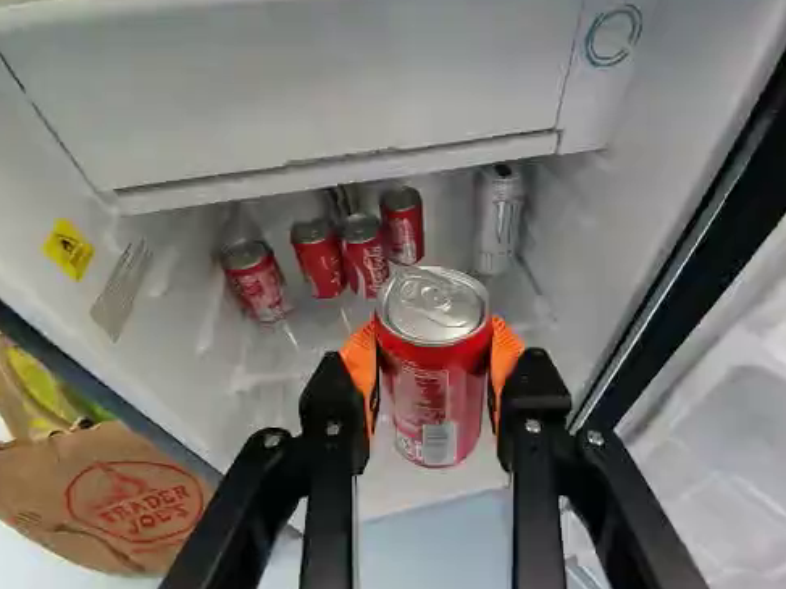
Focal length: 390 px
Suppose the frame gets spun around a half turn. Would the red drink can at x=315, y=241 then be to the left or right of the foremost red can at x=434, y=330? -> Right
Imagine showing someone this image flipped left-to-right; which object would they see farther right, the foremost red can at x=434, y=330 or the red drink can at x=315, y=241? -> The red drink can
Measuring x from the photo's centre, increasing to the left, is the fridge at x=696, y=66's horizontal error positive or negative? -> Negative
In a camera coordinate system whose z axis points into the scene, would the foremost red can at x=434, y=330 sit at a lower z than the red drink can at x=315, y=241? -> Yes
